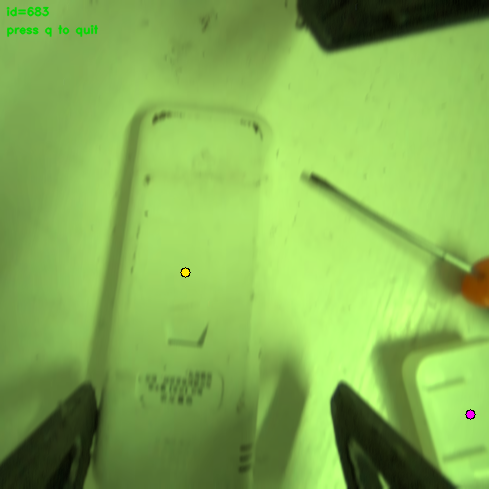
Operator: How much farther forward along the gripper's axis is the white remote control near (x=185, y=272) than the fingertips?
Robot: ~2.1 cm
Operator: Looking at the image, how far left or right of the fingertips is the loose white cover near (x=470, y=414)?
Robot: 10.0 cm right
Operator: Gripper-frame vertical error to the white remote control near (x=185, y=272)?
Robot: 3.4 cm up
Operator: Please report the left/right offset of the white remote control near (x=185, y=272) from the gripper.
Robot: 0.8 cm left
